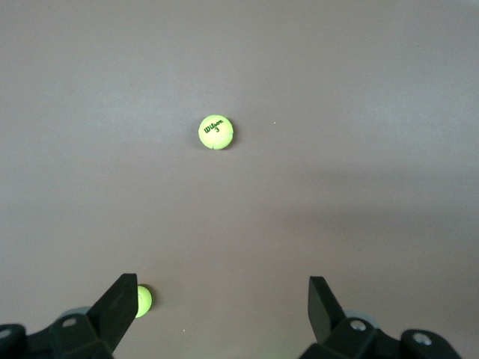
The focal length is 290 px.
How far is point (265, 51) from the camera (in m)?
0.585
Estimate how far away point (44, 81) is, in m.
0.609
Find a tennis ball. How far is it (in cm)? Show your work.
Pixel: (215, 132)
Edges: (204, 119), (228, 144)
Apparent size = √((228 - 204)² + (144 - 119)²) = 35 px
True size ≈ 6.7 cm
Depth = focal length · true size / apparent size = 290 · 6.7 / 35 = 55.5 cm
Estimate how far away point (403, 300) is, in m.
0.654
